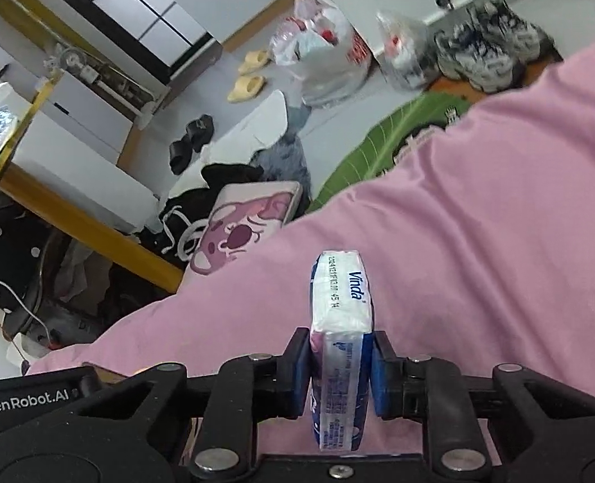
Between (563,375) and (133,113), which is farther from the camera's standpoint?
(133,113)

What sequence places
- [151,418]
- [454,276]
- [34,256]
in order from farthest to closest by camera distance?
[34,256] > [454,276] > [151,418]

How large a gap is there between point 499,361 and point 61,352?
58.2 centimetres

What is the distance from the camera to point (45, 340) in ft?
3.766

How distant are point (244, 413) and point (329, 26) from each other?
1.129 metres

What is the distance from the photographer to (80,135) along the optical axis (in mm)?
2140

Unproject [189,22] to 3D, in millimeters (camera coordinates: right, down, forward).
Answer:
(-730, -1400, 2388)

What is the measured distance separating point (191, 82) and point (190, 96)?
0.644 ft

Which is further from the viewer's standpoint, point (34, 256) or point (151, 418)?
point (34, 256)

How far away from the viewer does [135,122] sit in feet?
8.369

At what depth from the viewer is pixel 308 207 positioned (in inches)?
40.10

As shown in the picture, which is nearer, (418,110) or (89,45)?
(418,110)

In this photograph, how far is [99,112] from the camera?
2.321m

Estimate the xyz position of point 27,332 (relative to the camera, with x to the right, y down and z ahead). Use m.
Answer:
(-0.867, 0.286, 1.114)

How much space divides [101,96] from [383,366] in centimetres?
277.8

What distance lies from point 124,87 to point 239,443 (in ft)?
9.630

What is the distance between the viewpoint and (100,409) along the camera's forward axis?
0.076 m

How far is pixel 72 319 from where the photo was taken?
1.169 m

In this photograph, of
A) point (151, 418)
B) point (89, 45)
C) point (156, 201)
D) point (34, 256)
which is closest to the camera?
point (151, 418)

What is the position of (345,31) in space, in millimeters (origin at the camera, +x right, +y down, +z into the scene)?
(116, -560, 1016)

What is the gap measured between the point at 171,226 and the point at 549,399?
45.90 inches

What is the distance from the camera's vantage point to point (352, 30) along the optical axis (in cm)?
102.6

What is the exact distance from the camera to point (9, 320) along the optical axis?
3.699 feet
